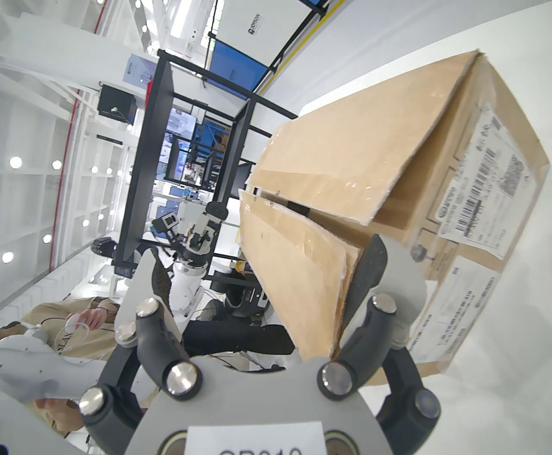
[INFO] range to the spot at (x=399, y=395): 65 mm
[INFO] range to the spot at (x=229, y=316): 1390 mm
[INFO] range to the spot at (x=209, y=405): 50 mm
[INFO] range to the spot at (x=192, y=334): 833 mm
